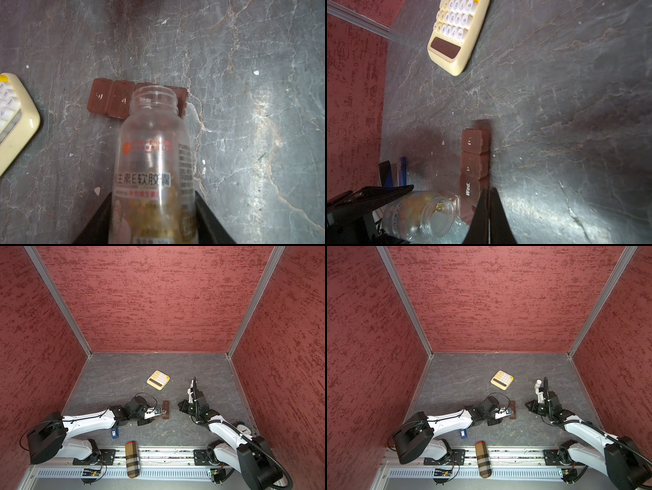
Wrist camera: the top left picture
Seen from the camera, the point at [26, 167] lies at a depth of 189 mm.
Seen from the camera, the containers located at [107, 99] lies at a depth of 154 mm.
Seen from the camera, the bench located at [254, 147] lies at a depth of 138 mm.
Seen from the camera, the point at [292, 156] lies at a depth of 131 mm.
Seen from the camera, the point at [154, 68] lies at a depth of 174 mm.
